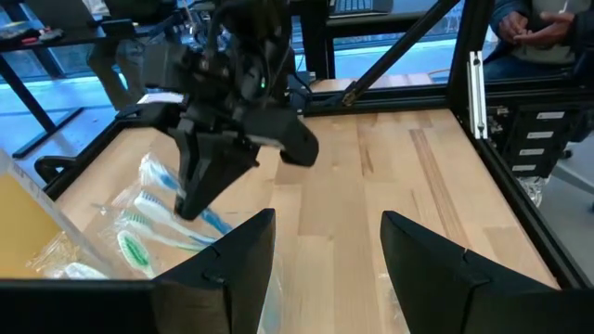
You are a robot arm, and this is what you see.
[request] I need to know which of the spot at pixel (195,297) and the spot at pixel (177,130) is farther from the camera.
[reply] The spot at pixel (177,130), it's more distant.
[request] The spot at pixel (177,130) and the spot at pixel (195,297): distance, in cm? A rough figure will do.
[reply] My estimate is 24 centimeters.
[request] how far away is the spot at pixel (241,134) from the spot at pixel (494,137)
Measure in cm. A rough figure will do.
[reply] My estimate is 60 centimeters.
